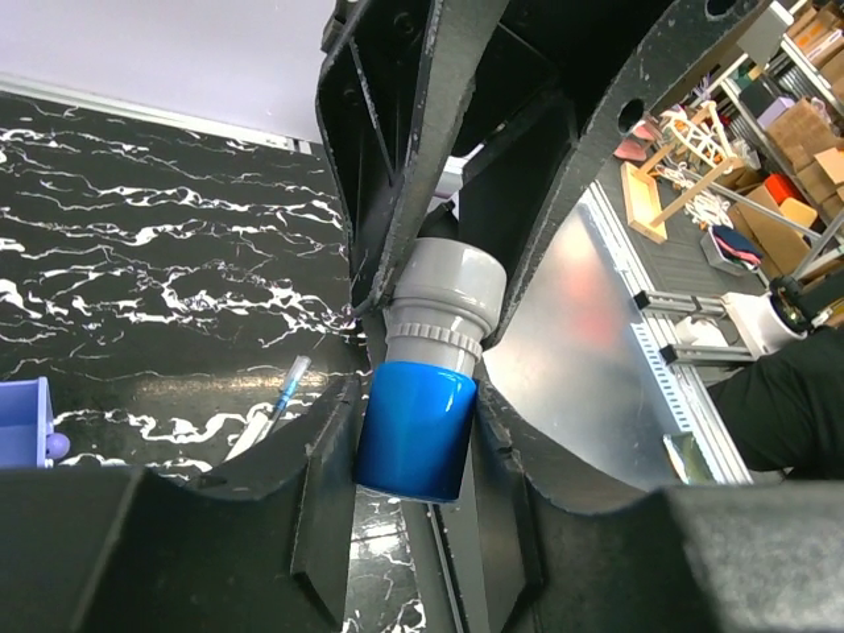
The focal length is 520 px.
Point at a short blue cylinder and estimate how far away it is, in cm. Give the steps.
Pixel: (417, 422)
Opposite edges: (404, 496), (428, 364)
Apparent span = √((428 - 404)² + (496 - 364)²) = 134 px
True span ≈ 3.1 cm
Depth = focal length · true span / apparent span = 520 · 3.1 / 134 = 12.0 cm
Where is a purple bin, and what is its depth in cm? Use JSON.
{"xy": [24, 434], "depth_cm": 40.0}
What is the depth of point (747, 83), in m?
3.351
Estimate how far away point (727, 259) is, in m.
2.931
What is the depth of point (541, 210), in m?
0.147
